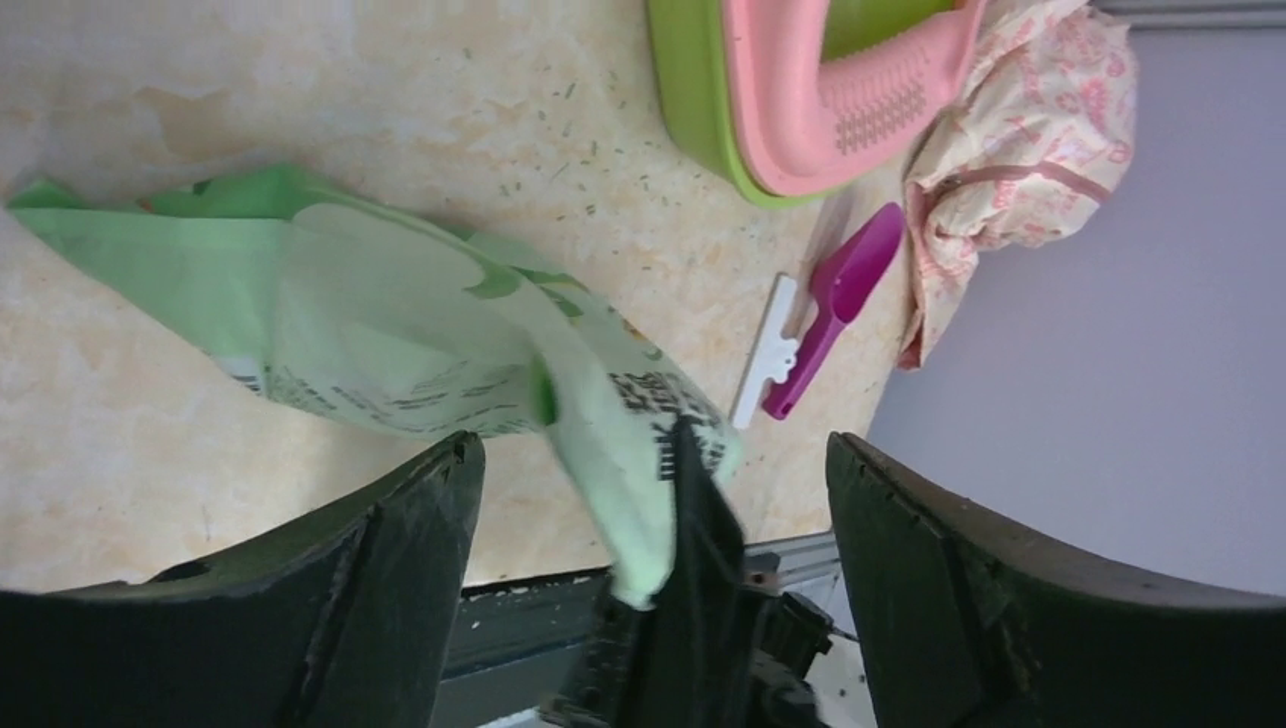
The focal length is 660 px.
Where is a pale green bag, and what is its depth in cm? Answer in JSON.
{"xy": [399, 325], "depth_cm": 22.6}
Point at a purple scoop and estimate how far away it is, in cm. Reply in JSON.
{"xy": [845, 273], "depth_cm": 61.7}
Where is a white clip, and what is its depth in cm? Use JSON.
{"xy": [774, 349], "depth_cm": 61.5}
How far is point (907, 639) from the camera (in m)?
0.103
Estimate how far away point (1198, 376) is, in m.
0.712
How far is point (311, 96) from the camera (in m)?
0.293
